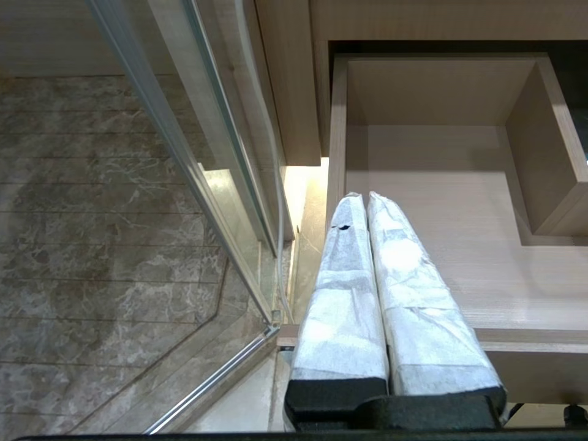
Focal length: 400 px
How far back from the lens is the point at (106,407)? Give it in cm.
Its depth is about 64.0 cm.
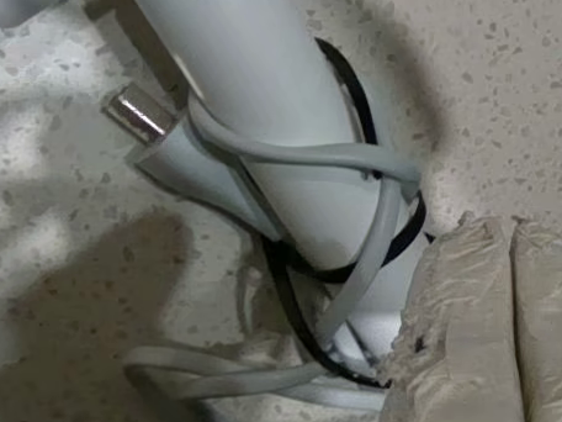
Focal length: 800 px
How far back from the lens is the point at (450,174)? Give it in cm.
Its depth is about 29.2 cm.
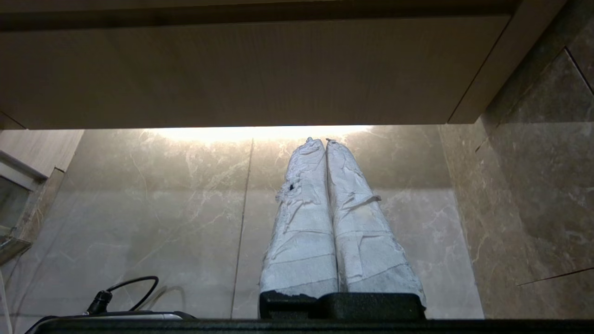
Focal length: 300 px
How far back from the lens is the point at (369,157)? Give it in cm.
Its depth is about 80.8 cm.
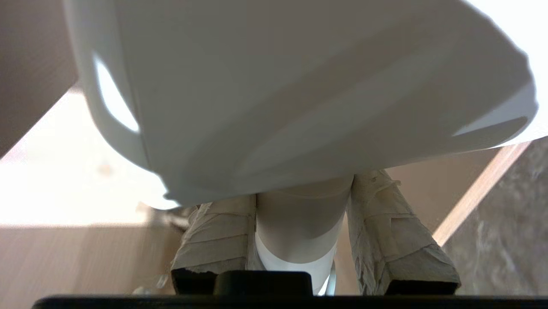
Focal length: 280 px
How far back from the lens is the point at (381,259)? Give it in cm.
Its depth is about 7.7 cm.
